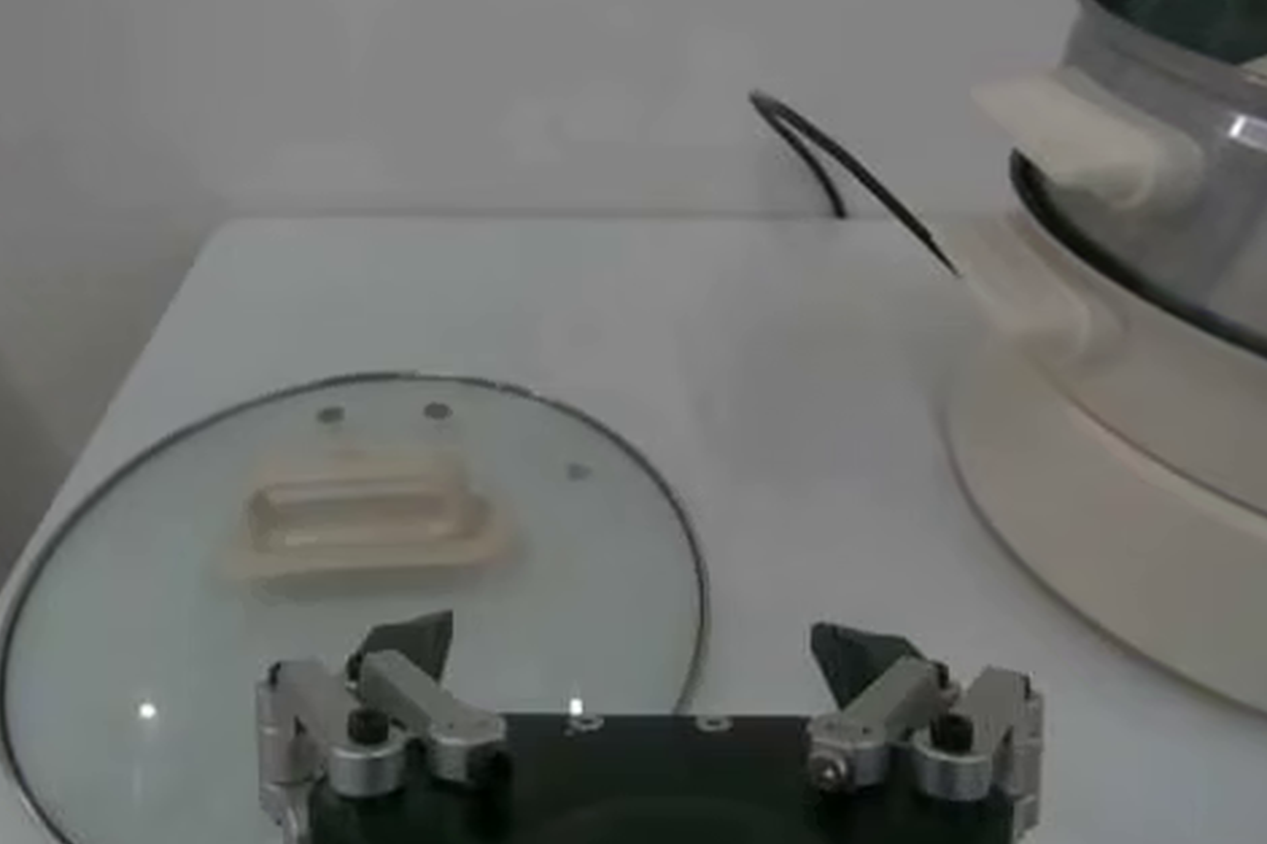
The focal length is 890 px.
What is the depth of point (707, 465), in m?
0.450
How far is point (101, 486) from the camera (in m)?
0.411
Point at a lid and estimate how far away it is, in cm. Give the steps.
Pixel: (376, 500)
Edge pixels: (12, 773), (644, 463)
Size in the image = sqrt((644 - 12)^2 + (773 - 463)^2) = 704 px
Physical size ≈ 28.2 cm
Distance from the camera = focal length * physical size / size in the image = 890 * 28.2 / 704 = 35.7 cm
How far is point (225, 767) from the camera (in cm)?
30.6
